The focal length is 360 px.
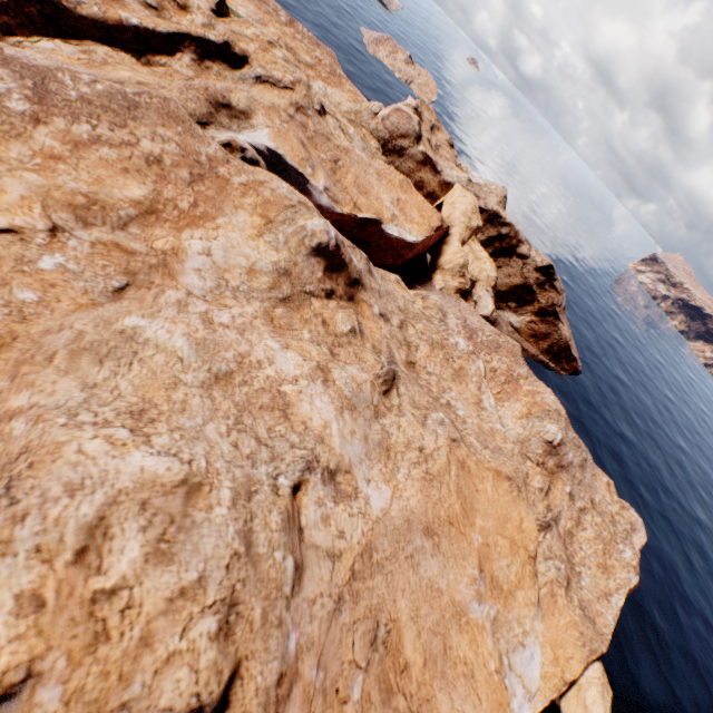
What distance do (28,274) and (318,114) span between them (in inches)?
1240

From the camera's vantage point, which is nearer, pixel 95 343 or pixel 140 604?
pixel 140 604

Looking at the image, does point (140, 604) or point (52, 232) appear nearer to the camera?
point (140, 604)

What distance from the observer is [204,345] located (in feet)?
48.8

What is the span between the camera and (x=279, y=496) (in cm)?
1222

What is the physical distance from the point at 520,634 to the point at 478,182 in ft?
189

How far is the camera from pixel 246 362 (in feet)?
51.0

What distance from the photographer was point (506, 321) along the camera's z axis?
59.0 meters

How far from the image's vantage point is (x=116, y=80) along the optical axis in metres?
18.5

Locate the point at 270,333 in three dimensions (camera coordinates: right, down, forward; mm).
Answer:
(-4276, -1131, 17656)

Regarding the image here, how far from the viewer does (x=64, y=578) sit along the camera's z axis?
25.9ft

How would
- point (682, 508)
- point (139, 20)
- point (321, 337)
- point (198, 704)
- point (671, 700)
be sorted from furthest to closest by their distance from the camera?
point (682, 508)
point (671, 700)
point (139, 20)
point (321, 337)
point (198, 704)

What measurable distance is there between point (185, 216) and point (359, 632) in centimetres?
1968

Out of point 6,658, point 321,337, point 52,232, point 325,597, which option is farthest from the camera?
point 321,337

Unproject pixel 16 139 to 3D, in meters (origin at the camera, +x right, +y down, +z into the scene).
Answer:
(-13.54, -8.62, 14.18)

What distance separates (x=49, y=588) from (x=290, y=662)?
255 inches

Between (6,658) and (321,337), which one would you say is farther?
(321,337)

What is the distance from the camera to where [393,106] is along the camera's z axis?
163 feet

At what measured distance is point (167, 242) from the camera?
16.7 metres

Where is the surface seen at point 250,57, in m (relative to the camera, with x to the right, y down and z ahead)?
(-9.27, -26.06, 31.06)

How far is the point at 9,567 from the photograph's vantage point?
7543 millimetres

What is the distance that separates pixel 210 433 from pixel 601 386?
77.2 meters

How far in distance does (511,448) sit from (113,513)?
20.6 meters
